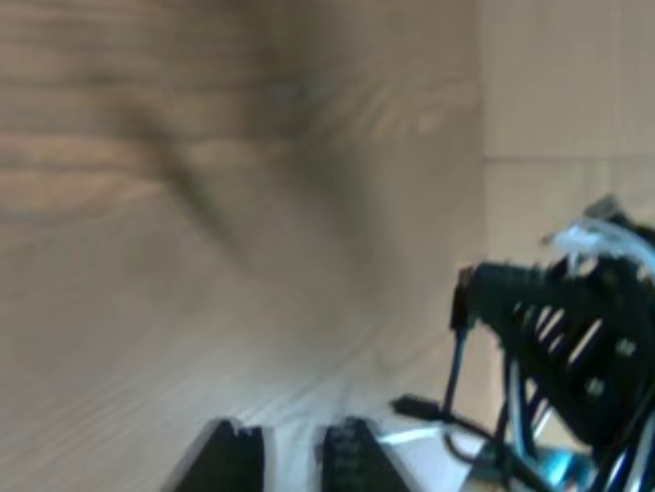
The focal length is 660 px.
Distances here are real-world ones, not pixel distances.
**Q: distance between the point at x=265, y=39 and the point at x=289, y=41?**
Approximately 30 millimeters.

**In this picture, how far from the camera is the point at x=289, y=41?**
The camera is 425 millimeters from the point at x=289, y=41.

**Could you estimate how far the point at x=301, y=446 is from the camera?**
Close to 459 millimeters.

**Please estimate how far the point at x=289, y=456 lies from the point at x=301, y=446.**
The distance is about 16 millimeters.

